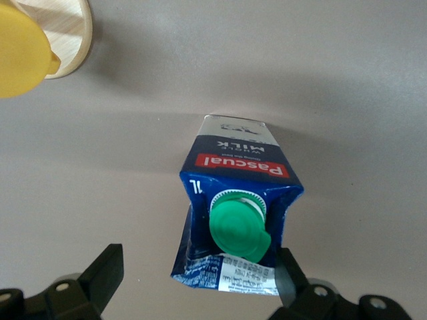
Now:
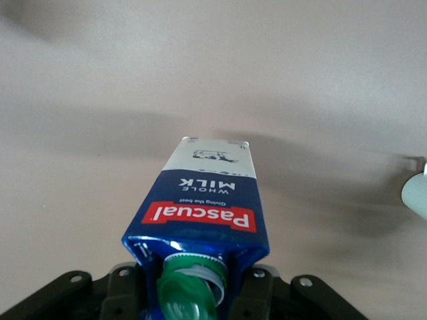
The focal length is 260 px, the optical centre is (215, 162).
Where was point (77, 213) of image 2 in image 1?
[177, 287]
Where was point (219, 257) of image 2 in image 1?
moved
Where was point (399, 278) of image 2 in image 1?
out of view
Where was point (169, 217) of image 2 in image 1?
moved
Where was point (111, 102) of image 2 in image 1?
hidden
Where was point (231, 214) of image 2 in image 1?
moved
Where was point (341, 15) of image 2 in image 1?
out of view
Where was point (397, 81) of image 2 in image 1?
out of view
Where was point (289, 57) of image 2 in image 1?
out of view
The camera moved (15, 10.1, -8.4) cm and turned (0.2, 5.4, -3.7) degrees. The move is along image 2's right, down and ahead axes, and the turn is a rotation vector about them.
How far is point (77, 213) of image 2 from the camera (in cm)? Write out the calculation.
In image 1: (177, 287)
Lens distortion: small
Corrected for the turn = (177, 287) rotated by (-0.2, -5.4, 3.7) degrees = (143, 287)
Parallax in y = 287 - 213 = 74 px
Pixels from centre = 287 - 162 = 125 px
Depth = (focal length * move down - pixels from centre * move ahead) / parallax = (260 * 10.1 - 125 * (-8.4)) / 74 = (2626 - (-1050)) / 74 = 3676 / 74 = 49.7 cm
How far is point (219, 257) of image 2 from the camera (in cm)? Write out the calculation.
In image 1: it moved, so can't triangulate
Depth ≈ 11.6 cm
